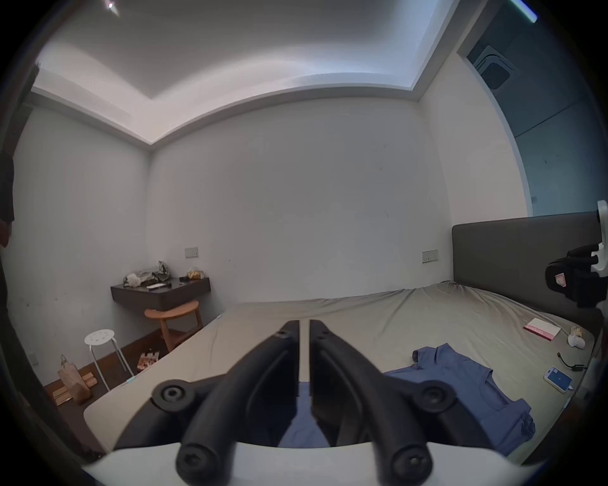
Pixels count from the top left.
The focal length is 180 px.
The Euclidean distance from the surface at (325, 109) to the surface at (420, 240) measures 1.5 meters.
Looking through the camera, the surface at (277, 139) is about 1.4 meters away.
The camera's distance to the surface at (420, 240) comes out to 1.3 meters.
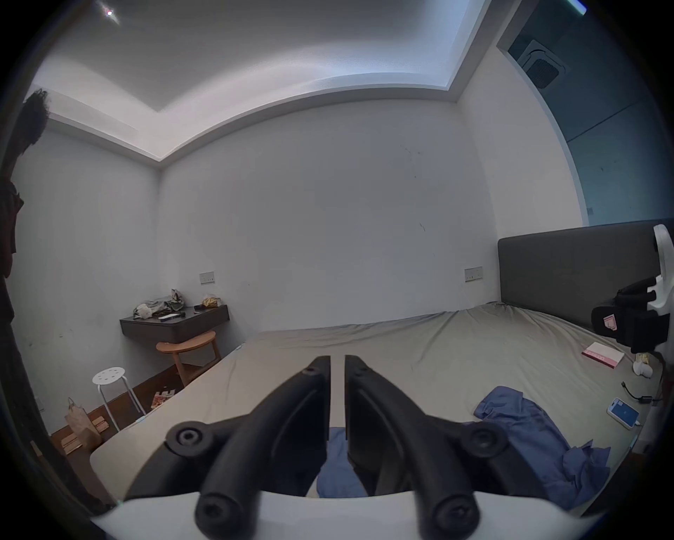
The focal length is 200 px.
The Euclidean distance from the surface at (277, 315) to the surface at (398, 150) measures 1.6 meters.
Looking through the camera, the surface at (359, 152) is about 1.3 meters away.
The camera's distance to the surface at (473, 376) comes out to 0.6 meters.
